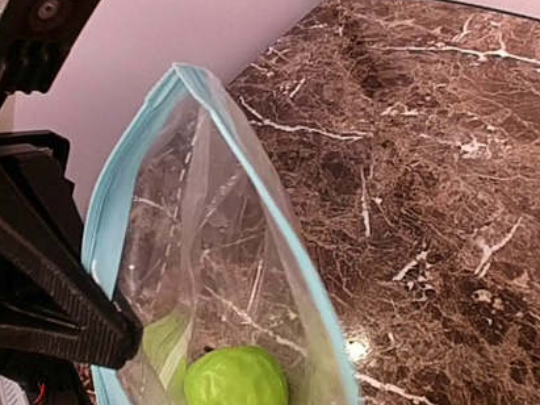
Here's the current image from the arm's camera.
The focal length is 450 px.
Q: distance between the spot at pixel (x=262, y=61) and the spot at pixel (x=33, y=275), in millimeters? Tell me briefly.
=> roughly 624 millimetres
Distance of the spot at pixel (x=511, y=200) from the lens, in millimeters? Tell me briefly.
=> Its depth is about 369 millimetres.
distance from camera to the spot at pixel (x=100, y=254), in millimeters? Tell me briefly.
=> Roughly 125 millimetres from the viewpoint.
